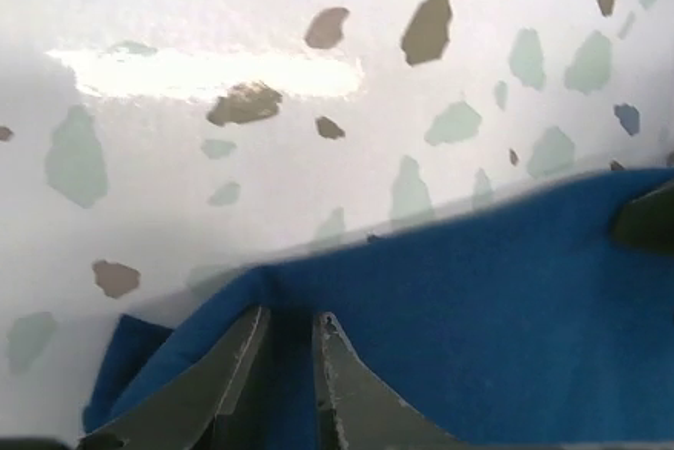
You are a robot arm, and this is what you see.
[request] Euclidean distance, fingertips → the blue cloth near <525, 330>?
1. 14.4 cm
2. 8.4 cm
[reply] 2.
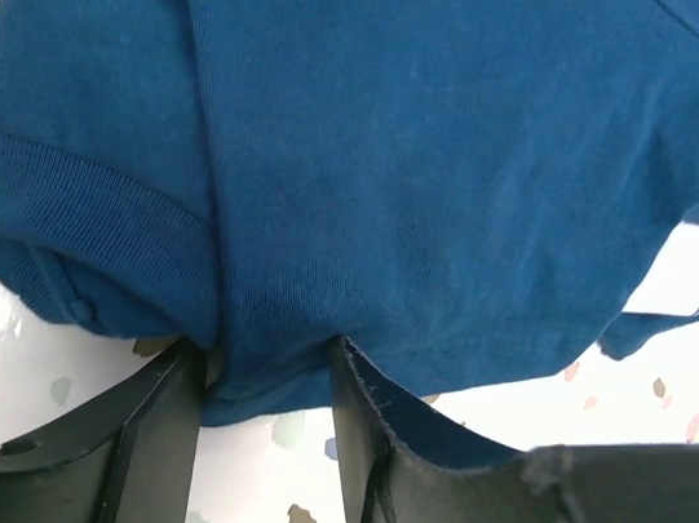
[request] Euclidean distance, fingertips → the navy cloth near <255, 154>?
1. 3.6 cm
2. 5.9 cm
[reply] 2.
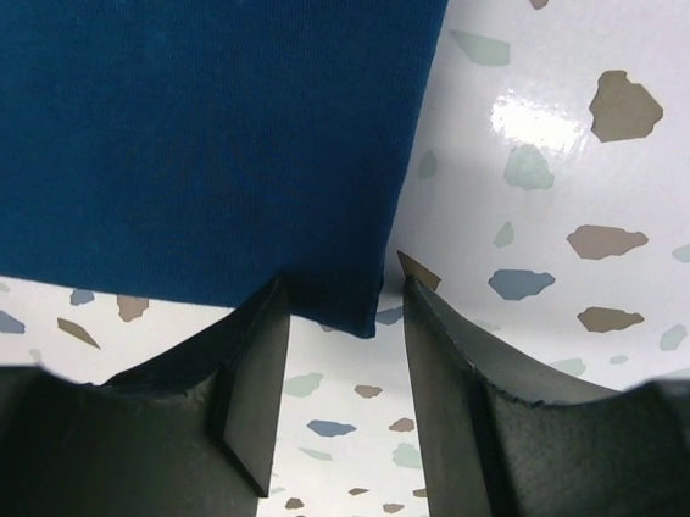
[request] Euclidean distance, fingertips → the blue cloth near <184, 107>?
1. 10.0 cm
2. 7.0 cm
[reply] 2.
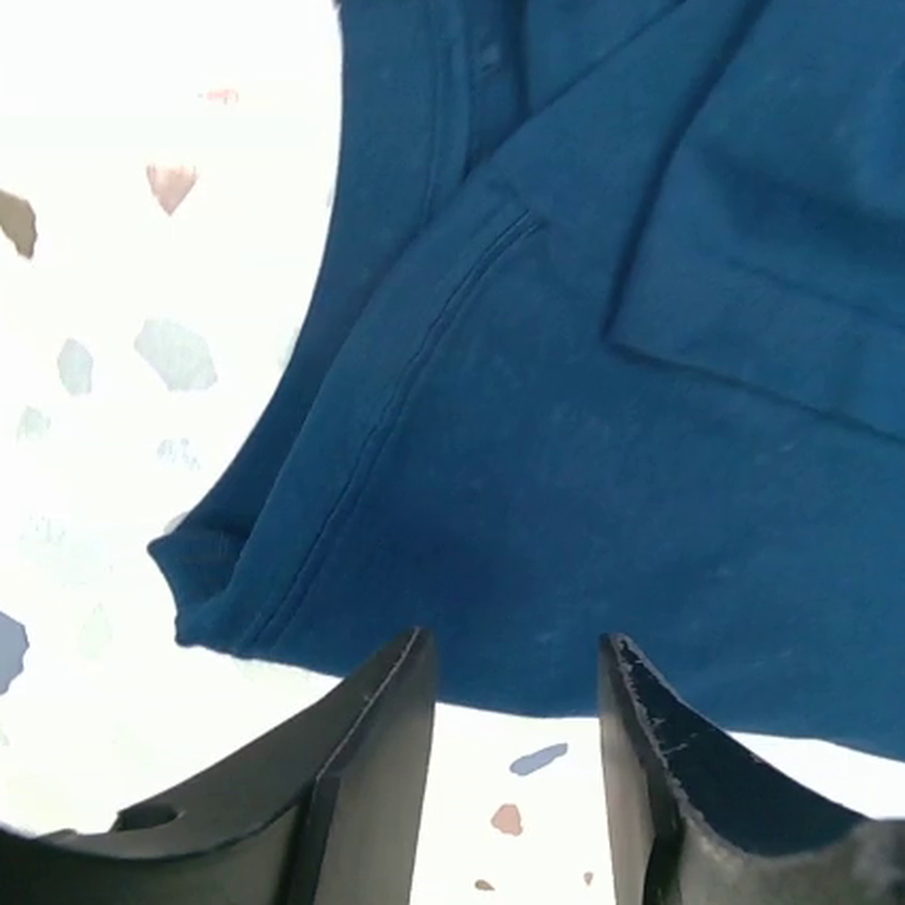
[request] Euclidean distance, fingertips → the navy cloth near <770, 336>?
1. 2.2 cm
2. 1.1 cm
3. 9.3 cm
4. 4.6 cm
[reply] 3.
